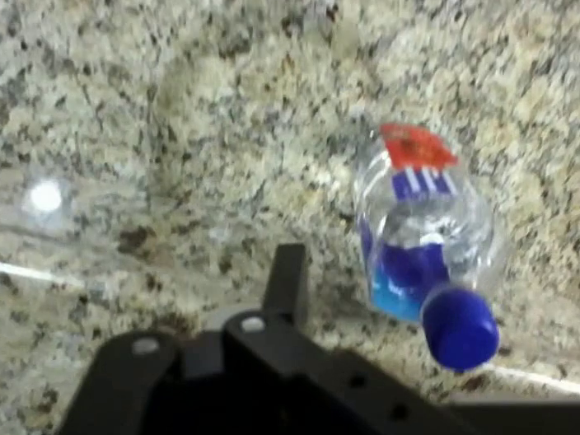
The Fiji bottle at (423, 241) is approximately 0.068 m in width.
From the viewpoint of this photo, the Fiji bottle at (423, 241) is 0.291 m away.
